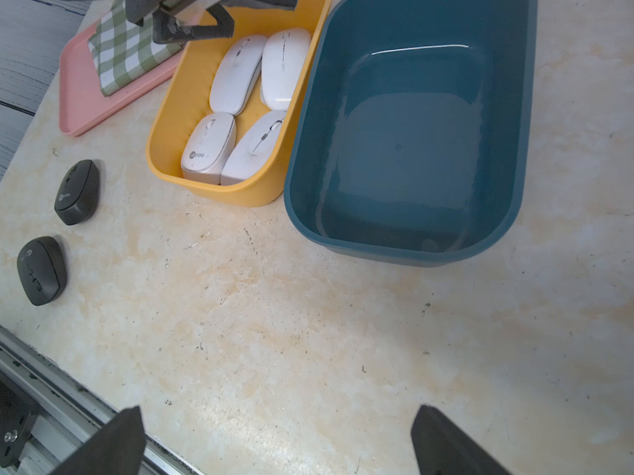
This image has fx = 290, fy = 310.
Depth to pixel [485, 304], please.
A: 127 millimeters
B: 242 millimeters
-> B
Pixel [28, 316] closer than 200 millimeters to the lens?
A: No
B: Yes
-> A
Find the distance between pixel [365, 335] and the camera.
A: 252 millimeters
B: 118 millimeters
-> A
Which lies at a shorter distance from the camera: pixel [13, 15] or pixel [67, 200]?
A: pixel [13, 15]
B: pixel [67, 200]
-> B
